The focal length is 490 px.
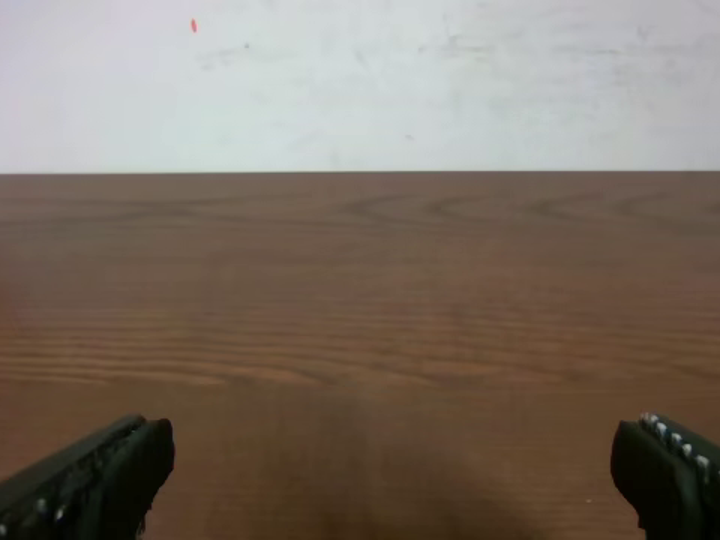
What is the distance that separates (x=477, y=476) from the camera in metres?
0.257

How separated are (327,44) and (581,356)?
1.339ft

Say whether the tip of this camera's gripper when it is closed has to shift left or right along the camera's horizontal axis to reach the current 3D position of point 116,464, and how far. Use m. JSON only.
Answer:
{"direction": "left", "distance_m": 0.047}

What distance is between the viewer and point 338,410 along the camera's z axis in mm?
299

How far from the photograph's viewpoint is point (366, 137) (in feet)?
1.901

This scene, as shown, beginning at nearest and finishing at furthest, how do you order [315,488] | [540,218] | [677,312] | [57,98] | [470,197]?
[315,488], [677,312], [540,218], [470,197], [57,98]

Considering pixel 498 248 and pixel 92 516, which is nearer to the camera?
pixel 92 516

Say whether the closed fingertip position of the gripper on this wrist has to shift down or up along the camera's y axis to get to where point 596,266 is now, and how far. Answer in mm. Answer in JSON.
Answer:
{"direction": "up", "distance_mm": 37}

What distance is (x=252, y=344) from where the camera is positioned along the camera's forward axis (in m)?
0.353

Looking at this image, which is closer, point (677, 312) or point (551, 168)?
point (677, 312)

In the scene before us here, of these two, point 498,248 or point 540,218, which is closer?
point 498,248

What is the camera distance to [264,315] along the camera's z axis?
0.380 m

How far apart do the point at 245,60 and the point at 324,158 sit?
13.6 cm

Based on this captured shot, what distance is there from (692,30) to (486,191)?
27.6 centimetres

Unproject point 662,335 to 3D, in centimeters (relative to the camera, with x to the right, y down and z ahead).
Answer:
(22.1, 4.8, 33.9)

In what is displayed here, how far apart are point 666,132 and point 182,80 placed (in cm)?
56.6

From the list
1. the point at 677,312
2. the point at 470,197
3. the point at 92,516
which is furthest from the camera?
the point at 470,197

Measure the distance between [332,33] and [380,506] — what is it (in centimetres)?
46.3

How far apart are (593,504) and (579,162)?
45.0 cm

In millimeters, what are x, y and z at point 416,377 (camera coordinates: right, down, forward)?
(37, 70, 318)

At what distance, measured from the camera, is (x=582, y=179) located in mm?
567

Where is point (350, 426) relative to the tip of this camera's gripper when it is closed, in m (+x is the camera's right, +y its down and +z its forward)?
(-0.012, 0.059, 0.194)

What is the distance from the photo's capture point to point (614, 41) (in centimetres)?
50.5

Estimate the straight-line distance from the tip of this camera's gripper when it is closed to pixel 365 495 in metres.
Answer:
0.178

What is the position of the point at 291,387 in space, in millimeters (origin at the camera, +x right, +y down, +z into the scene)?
(-43, 76, 317)

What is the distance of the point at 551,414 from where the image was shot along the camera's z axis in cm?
28.8

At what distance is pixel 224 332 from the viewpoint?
36.5cm
